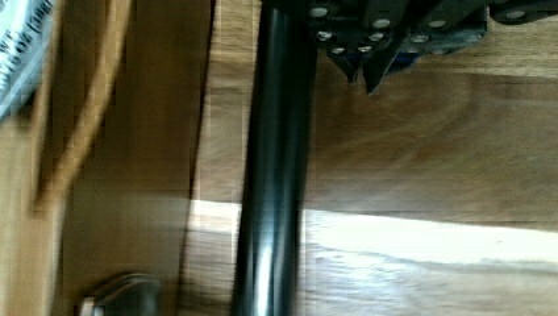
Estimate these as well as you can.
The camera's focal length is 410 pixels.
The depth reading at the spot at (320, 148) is 20.4 cm.
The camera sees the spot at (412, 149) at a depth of 19.8 cm.
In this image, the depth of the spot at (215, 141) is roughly 20.5 cm.
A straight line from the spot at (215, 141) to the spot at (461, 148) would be 12.0 cm long.
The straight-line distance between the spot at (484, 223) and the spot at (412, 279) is 4.2 cm.
